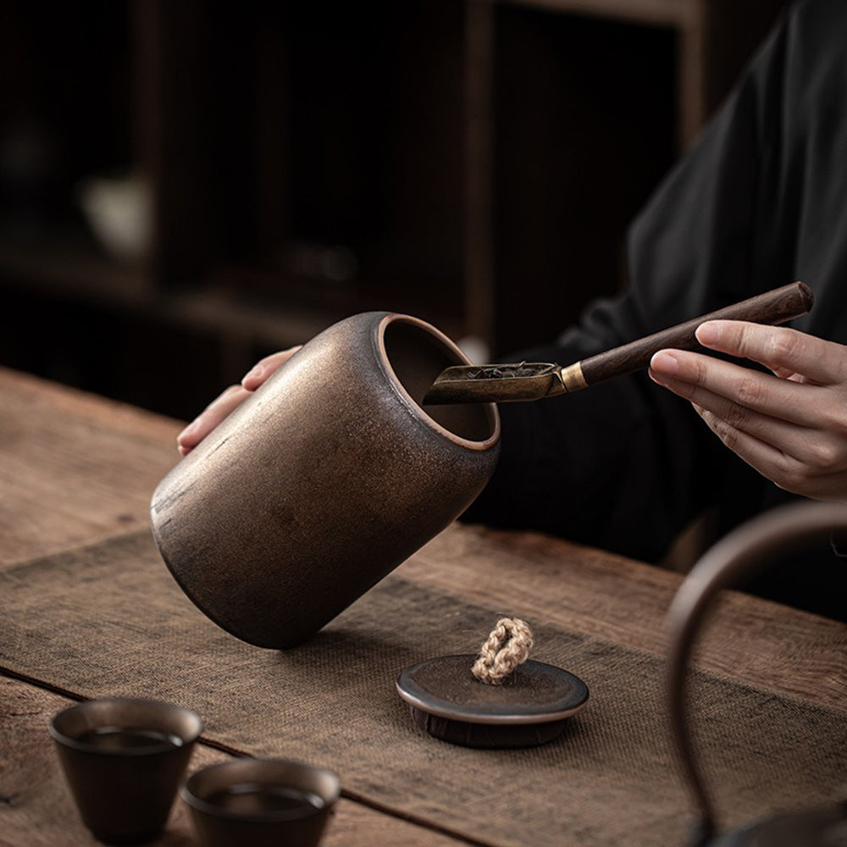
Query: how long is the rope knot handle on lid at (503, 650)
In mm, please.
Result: 33 mm
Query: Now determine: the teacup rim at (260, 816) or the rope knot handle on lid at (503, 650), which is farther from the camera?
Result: the rope knot handle on lid
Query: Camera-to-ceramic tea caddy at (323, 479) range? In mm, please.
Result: 979 mm
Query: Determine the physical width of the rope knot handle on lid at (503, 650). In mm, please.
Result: 19 mm
